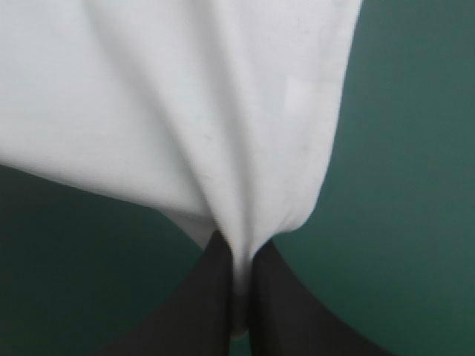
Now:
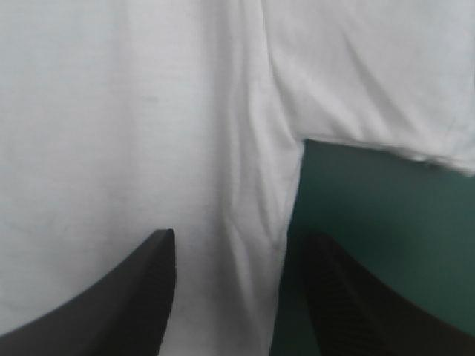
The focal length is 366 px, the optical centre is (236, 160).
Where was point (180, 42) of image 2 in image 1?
out of view
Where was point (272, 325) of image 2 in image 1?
out of view
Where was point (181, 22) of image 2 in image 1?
out of view
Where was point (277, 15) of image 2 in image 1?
out of view
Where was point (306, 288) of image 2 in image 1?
on the gripper
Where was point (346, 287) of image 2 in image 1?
on the gripper
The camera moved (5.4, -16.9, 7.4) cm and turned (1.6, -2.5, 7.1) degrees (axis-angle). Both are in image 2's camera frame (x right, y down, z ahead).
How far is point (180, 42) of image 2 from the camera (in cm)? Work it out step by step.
Same point in image 1: out of view, so can't triangulate
Depth ≈ 12.6 cm
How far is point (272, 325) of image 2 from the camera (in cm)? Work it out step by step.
Same point in image 1: out of view, so can't triangulate
Depth ≈ 13.3 cm
